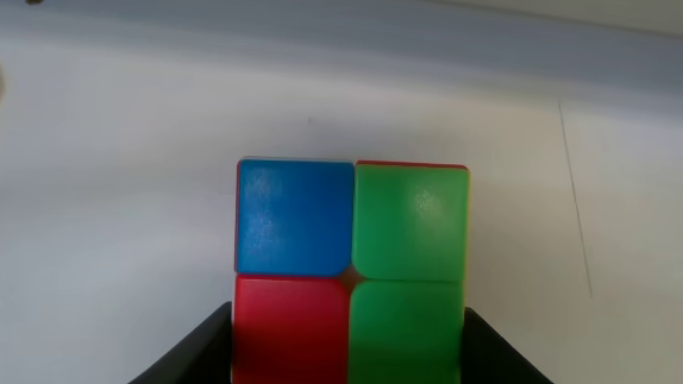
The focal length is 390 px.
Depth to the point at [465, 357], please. approx. 78 mm
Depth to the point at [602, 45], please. approx. 219 mm
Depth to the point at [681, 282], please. approx. 164 mm
